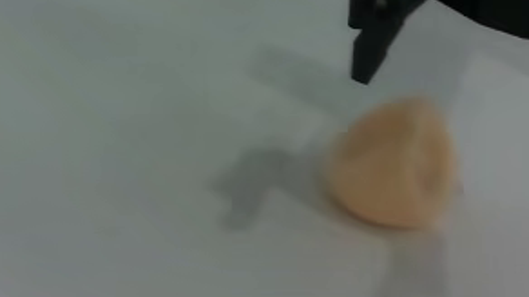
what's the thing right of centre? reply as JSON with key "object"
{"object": "blurry rounded peach-orange item, exact identity unclear"}
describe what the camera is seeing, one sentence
A blurry view of a rounded peach-orange object on a plain greyish surface, with part of a black gripper at the top right and soft shadows nearby.
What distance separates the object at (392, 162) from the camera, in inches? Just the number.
17
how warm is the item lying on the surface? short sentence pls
I can't tell its temperature from a photo.
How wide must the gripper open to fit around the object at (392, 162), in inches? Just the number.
2
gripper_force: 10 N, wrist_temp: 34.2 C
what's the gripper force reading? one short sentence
The gripper force reads 10 N.
